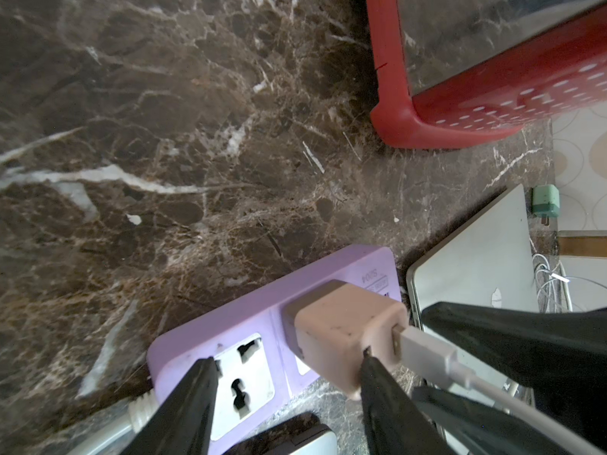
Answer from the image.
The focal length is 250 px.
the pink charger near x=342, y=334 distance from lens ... 101 millimetres
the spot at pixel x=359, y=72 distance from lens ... 214 millimetres
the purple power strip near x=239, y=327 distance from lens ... 117 millimetres
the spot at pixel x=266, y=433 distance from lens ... 158 millimetres
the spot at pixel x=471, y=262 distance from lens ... 299 millimetres
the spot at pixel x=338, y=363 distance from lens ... 100 millimetres
